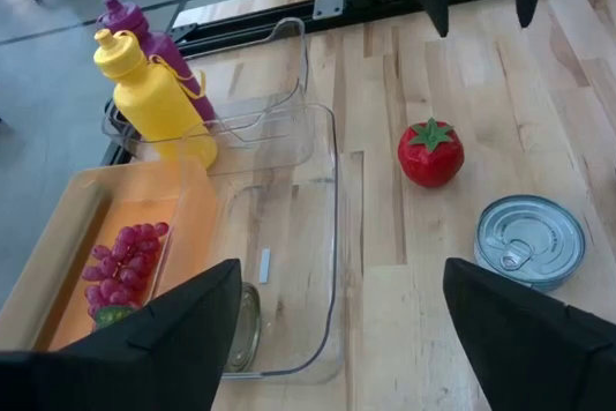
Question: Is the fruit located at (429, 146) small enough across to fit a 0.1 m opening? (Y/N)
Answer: Y

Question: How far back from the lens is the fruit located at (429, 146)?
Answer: Close to 0.367 m.

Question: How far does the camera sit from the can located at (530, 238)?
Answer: Approximately 0.323 m.

